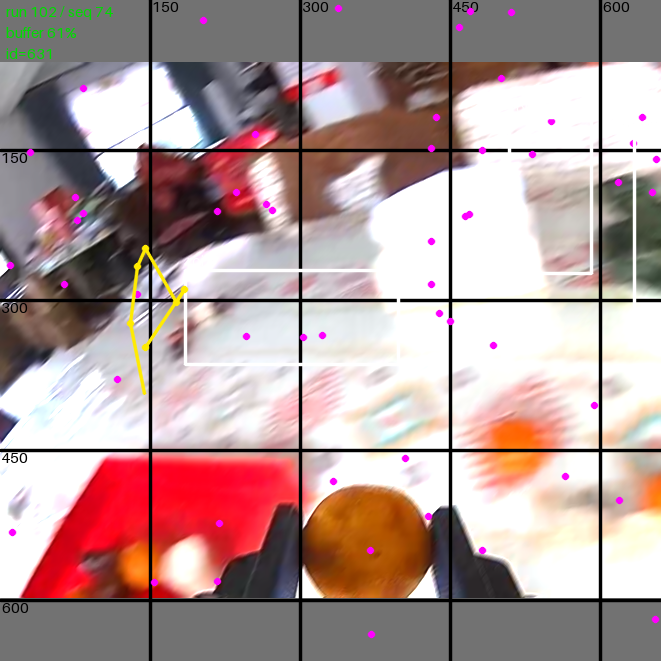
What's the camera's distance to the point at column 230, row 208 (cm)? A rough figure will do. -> 295 centimetres
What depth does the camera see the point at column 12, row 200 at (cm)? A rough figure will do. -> 455 centimetres
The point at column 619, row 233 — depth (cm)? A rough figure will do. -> 35 centimetres
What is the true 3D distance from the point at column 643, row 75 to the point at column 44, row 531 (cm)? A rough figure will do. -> 110 centimetres
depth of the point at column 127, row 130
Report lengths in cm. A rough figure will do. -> 571 centimetres
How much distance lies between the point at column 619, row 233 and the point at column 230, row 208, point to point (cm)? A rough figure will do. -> 285 centimetres
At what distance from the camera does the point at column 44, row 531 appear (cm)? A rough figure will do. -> 42 centimetres
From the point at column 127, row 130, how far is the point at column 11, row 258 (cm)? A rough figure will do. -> 238 centimetres
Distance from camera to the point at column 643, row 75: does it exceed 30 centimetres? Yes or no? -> Yes
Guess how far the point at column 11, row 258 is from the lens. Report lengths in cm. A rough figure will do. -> 456 centimetres
